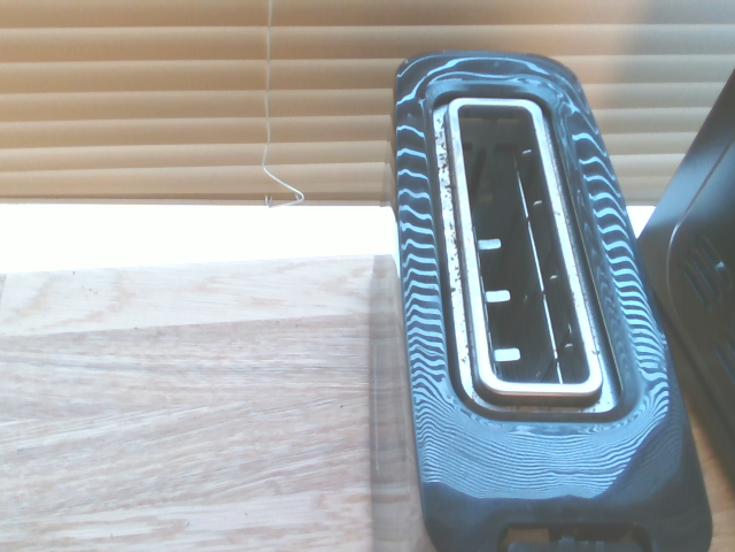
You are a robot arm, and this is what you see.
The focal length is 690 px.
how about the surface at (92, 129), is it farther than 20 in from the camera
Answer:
no
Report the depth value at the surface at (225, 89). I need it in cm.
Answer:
roughly 39.6 cm
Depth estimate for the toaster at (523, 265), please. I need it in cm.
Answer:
roughly 25.9 cm
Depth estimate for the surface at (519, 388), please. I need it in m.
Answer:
roughly 0.203 m
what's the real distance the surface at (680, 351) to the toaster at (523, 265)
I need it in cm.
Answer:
roughly 14.9 cm
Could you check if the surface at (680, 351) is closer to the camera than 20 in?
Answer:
yes
